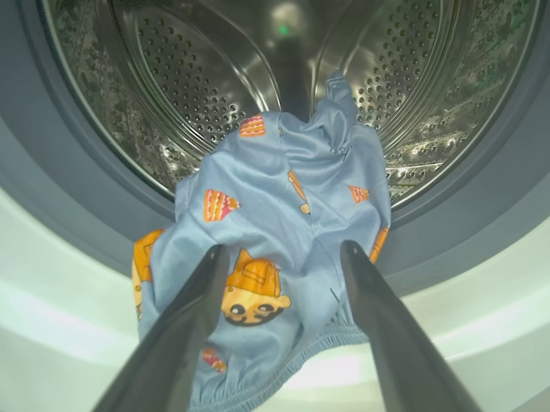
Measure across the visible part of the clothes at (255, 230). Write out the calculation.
True span ≈ 13.0 cm
Endpoints: (209, 154), (327, 349)
Span in the image = sqrt((327 - 209)^2 + (349 - 154)^2) = 228 px
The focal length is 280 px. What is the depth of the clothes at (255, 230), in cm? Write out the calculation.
Distance = focal length * true span / span in the image = 280 * 13.0 / 228 = 16.0 cm
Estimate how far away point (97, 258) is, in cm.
16.6
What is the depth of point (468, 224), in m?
0.19
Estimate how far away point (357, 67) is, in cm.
43.9
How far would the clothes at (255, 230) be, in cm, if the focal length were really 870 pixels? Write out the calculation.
Distance = focal length * true span / span in the image = 870 * 13.0 / 228 = 49.6 cm
